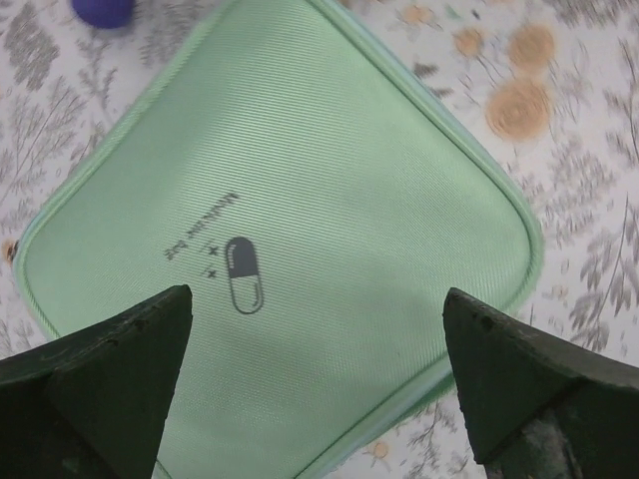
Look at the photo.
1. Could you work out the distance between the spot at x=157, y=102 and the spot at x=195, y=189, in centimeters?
Just about 5.5 centimeters.
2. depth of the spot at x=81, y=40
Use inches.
Estimated at 14.2 inches.
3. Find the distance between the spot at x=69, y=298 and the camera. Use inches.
It's 10.2 inches away.
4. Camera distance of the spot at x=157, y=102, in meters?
It's about 0.240 meters away.
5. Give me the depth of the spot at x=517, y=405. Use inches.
The spot at x=517, y=405 sits about 3.7 inches away.
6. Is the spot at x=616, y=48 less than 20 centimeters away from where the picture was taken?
no
